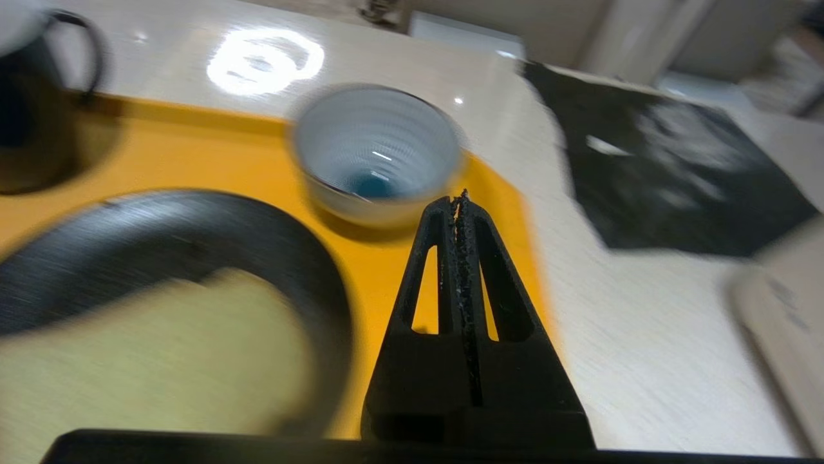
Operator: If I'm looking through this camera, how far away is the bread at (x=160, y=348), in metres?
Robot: 0.201 m from the camera.
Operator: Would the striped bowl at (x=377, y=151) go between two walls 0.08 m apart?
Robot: No.
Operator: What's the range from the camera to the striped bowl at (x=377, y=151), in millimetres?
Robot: Roughly 316 mm from the viewpoint.
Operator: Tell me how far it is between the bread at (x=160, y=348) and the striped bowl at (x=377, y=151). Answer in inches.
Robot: 7.5 in or so.
